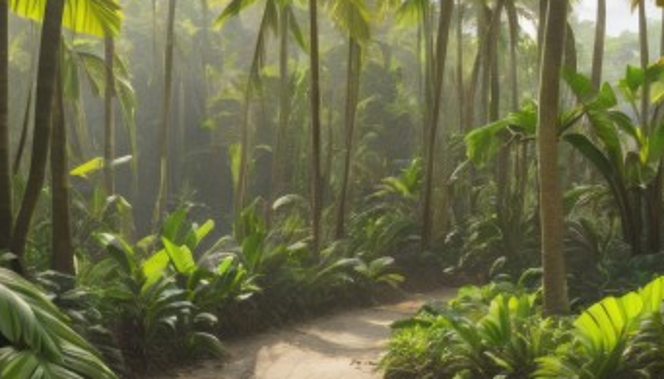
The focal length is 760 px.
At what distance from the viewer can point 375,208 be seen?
16408mm

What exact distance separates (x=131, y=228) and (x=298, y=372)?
25.2ft

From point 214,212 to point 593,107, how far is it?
22130 millimetres

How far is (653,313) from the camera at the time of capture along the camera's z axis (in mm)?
4498

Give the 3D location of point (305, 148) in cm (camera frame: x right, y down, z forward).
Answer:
(-80, -128, 2389)

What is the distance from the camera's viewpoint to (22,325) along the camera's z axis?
12.3 ft

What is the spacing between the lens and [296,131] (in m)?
24.1

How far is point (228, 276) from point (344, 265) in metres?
2.89

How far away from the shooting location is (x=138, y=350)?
7.85 m

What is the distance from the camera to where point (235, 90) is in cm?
2510

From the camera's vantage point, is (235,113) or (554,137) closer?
(554,137)

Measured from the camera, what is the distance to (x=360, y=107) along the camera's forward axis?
84.7 feet

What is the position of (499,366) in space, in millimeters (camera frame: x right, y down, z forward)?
(1340, 1408, 5941)

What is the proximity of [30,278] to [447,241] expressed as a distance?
32.9 ft

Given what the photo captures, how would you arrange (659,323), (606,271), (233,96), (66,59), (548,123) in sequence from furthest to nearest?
(233,96), (66,59), (606,271), (548,123), (659,323)

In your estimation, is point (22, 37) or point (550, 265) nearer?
point (550, 265)

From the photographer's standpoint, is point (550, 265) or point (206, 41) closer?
point (550, 265)

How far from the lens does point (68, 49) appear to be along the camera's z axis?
1265 cm

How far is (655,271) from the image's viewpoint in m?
8.94

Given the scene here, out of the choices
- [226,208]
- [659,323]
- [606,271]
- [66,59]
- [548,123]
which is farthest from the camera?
[226,208]

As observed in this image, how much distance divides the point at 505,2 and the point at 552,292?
891cm

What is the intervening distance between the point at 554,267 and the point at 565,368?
1933 millimetres

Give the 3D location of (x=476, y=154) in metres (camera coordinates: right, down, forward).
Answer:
(1.89, -0.46, 9.79)
